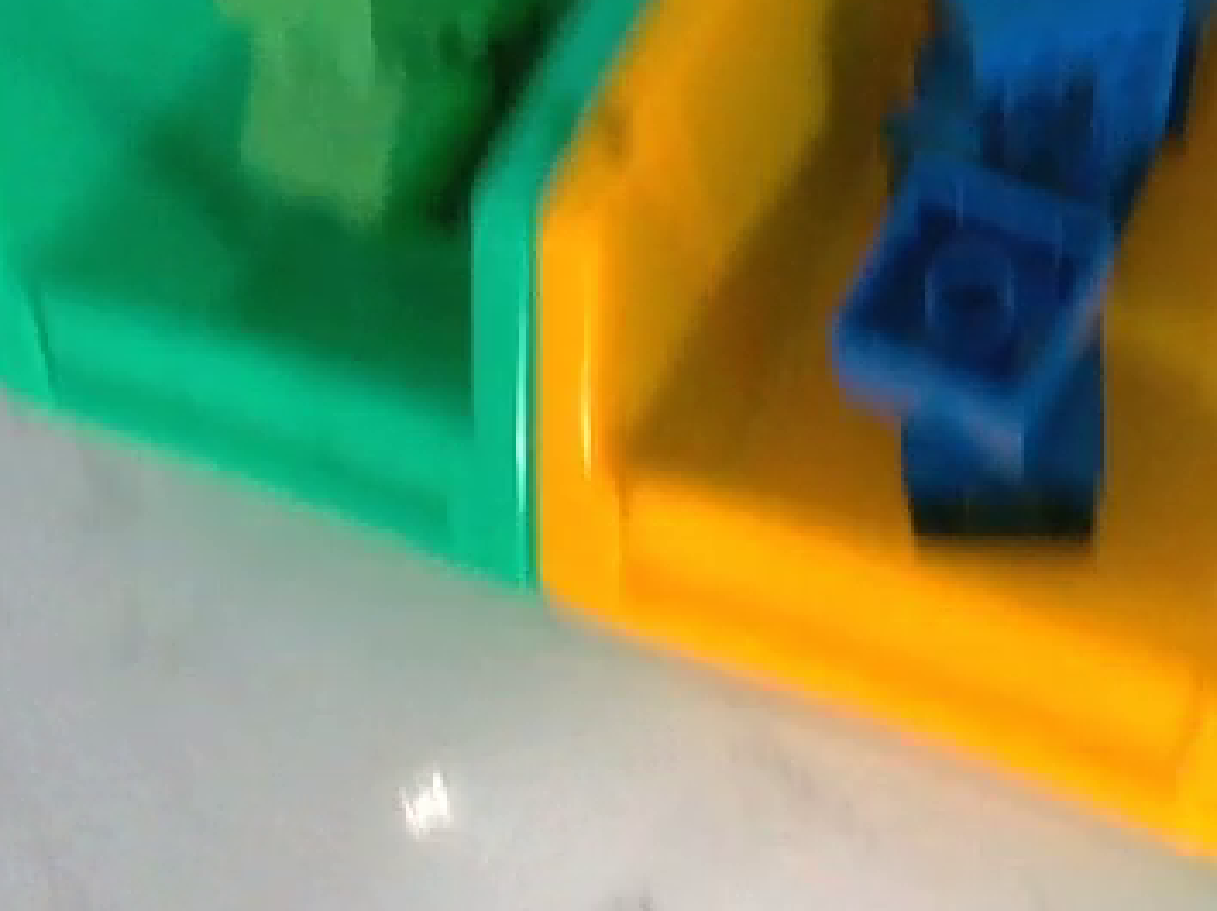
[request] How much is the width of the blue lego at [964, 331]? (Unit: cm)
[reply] 3.4 centimetres
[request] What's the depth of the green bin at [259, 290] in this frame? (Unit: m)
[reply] 0.284 metres
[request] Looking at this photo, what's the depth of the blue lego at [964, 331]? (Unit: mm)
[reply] 197 millimetres
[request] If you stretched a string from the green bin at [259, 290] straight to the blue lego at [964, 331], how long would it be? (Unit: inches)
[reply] 6.5 inches
